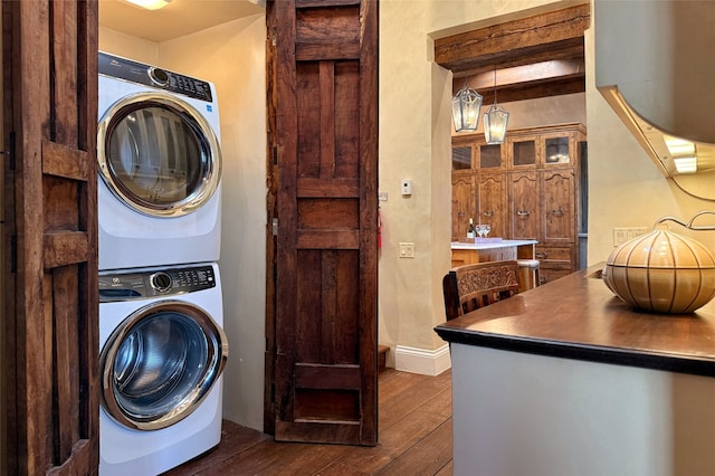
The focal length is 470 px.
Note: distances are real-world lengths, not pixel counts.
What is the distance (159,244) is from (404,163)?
2.03 meters

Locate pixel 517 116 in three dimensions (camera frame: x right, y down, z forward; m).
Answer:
(2.52, -1.90, 7.40)

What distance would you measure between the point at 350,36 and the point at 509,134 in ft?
16.2

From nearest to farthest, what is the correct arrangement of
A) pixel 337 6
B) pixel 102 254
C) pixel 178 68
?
pixel 102 254 < pixel 337 6 < pixel 178 68

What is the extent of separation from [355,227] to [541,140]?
4994mm

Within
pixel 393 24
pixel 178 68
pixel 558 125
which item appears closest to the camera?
pixel 178 68

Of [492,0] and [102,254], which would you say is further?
[492,0]

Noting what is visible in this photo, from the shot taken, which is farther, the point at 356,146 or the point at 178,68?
the point at 178,68

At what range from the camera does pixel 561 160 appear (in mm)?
6375

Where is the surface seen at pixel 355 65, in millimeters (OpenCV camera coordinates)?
(-8, -869, 2373)

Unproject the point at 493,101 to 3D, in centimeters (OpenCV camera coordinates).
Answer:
(191, -193, 664)

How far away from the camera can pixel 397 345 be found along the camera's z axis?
3.57 m

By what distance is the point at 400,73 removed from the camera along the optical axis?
11.7 feet

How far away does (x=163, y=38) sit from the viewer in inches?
114

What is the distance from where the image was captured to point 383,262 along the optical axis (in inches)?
143

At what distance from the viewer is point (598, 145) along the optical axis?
9.00 ft

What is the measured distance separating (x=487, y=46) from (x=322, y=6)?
1.46 m

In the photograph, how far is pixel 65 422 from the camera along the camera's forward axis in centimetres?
111

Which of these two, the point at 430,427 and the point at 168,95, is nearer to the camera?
the point at 168,95

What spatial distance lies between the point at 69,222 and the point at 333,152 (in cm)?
143

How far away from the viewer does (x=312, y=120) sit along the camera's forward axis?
2.43 meters

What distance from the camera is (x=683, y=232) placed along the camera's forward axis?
2.47 metres

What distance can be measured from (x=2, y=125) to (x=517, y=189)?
255 inches
